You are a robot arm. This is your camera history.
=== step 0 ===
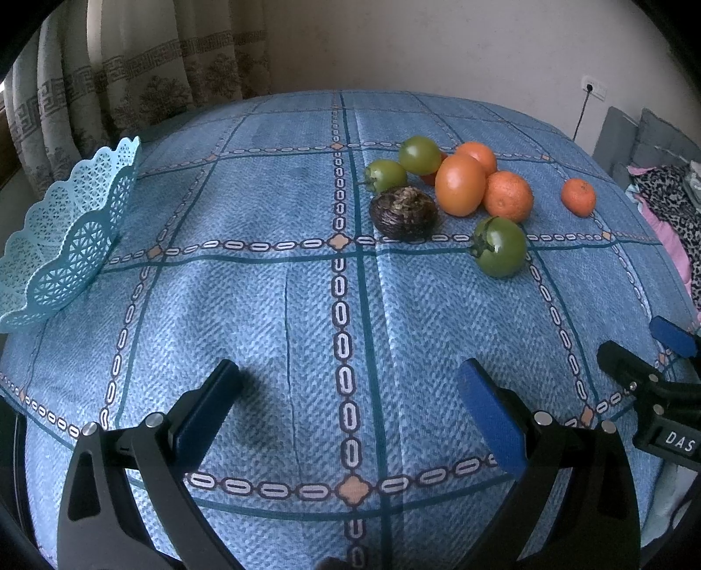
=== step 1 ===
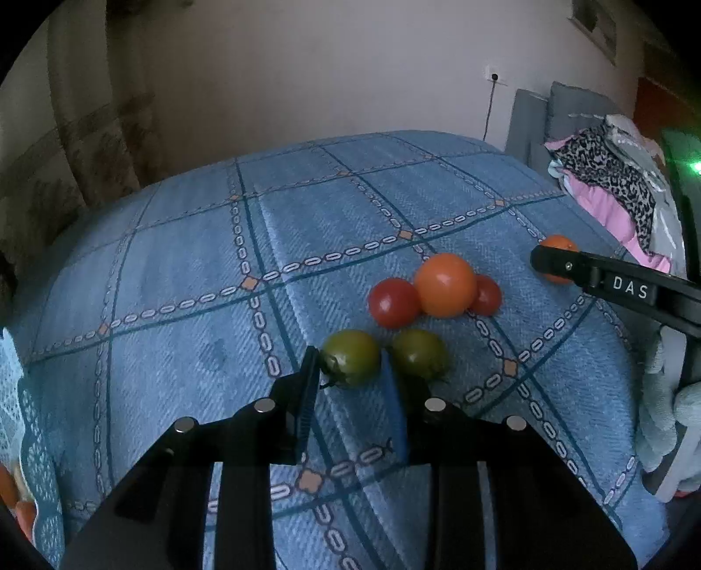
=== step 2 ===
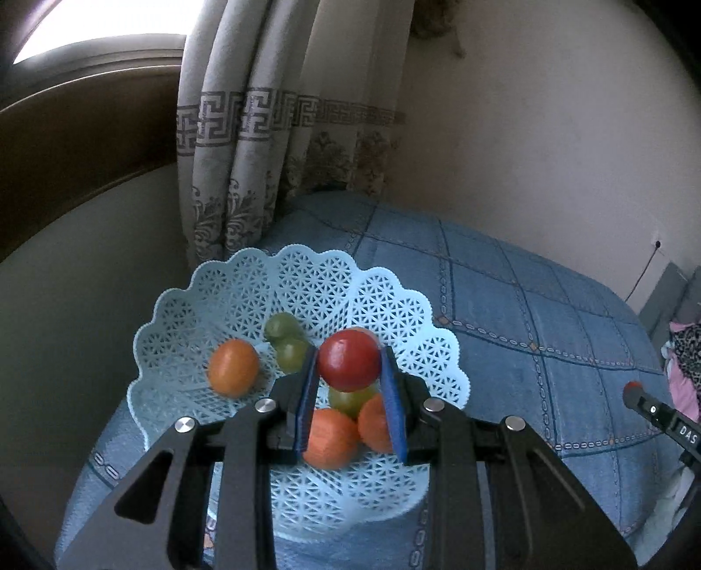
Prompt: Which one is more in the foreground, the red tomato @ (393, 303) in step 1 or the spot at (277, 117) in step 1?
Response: the red tomato @ (393, 303) in step 1

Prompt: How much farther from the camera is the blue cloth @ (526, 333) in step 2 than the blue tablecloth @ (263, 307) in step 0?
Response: 151 mm

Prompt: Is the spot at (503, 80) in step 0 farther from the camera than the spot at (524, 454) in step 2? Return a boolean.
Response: true

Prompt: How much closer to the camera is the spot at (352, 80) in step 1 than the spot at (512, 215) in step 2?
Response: 172 mm

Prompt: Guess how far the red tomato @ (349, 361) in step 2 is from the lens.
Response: 105 mm

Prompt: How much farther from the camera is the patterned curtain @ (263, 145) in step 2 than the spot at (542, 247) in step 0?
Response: 51 mm

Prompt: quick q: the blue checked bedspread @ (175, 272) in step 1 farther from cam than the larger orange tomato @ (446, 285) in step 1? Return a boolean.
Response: true

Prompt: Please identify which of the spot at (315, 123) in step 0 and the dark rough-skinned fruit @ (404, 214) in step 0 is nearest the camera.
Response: the dark rough-skinned fruit @ (404, 214) in step 0

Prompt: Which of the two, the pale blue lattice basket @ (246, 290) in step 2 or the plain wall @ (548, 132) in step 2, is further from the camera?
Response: the plain wall

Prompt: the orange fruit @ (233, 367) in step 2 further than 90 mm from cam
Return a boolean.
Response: true

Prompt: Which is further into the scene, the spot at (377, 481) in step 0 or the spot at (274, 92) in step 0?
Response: the spot at (274, 92) in step 0

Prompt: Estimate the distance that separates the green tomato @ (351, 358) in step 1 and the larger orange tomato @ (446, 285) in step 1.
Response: 64 mm

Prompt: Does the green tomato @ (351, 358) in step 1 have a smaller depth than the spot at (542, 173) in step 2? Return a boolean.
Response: true

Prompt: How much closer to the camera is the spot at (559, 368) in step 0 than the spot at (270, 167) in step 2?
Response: 179 mm

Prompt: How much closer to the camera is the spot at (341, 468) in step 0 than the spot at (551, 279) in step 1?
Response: 84 mm

